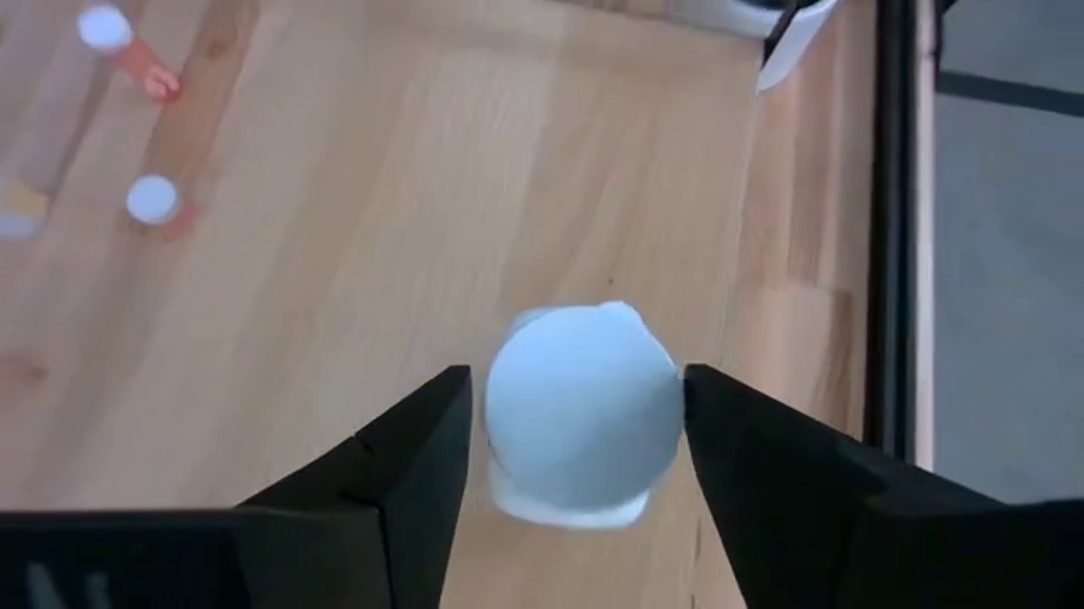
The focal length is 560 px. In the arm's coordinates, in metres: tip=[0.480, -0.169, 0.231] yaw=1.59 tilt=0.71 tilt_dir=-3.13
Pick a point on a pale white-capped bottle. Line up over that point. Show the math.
Pale white-capped bottle: at (581, 411)
Spot straight below the gripper: (593, 396)
Gap right in the image ≈ -0.002 m
Gap up in the image ≈ -0.004 m
Image right, in the arm's axes = (cos(yaw), sin(yaw)) = (cos(1.59), sin(1.59)) = (-0.019, 1.000)
Image up, in the arm's axes = (-sin(yaw), cos(yaw)) = (-1.000, -0.019)
Move = gap right × image right + gap up × image up = -0.002 × (-0.019, 1.000) + (-0.004) × (-1.000, -0.019) = (0.004, -0.002) m
New position = tip + move = (0.480, -0.169) + (0.004, -0.002) = (0.484, -0.171) m
Distance to move = √(0.004² + (-0.002)²) = 0.004 m
Lined up to begin with (within 0.02 m)? 0.004 < 0.02, so yes
